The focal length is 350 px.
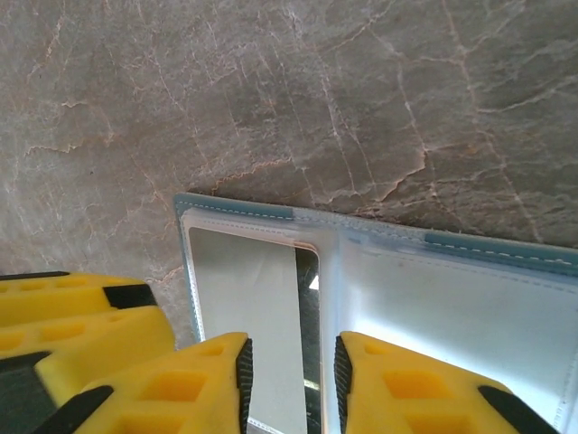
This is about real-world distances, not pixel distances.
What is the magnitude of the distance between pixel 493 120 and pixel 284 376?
0.364 ft

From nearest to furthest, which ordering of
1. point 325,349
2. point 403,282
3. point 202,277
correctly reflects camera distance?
point 403,282 → point 325,349 → point 202,277

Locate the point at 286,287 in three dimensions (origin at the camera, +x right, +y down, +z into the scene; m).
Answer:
(-0.002, 0.025, 0.120)

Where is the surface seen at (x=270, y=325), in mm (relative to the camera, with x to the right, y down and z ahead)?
(-8, 41, 129)

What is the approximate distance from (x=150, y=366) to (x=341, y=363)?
0.141 feet

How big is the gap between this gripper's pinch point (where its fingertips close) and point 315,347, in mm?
31

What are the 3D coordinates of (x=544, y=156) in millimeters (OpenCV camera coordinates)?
(56, -13, 78)

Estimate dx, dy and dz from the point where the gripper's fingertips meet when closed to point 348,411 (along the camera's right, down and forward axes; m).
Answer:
(0.012, 0.008, -0.017)

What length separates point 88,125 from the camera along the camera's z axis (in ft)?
0.564

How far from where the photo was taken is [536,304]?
7.9cm

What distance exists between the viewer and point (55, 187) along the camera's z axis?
213 mm

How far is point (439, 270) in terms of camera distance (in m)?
0.093

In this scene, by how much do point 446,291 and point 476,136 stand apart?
1.57 inches

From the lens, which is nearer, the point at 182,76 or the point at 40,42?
the point at 182,76

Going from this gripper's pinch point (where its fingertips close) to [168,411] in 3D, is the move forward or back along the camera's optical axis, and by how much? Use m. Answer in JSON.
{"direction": "back", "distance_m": 0.036}

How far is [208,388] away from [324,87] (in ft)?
0.265

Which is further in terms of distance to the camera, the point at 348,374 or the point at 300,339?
the point at 300,339

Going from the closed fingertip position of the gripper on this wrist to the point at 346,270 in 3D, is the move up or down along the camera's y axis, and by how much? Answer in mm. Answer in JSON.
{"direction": "up", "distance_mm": 18}

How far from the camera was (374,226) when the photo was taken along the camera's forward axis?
0.338ft

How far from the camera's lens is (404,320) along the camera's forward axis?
100 mm

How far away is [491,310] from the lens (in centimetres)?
8.6

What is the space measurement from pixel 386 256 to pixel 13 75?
0.225m

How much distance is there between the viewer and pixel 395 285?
0.325 feet

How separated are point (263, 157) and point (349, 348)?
0.223ft

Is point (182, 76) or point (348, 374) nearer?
point (348, 374)

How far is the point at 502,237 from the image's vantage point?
8.7cm

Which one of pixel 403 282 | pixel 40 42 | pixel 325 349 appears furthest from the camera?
pixel 40 42
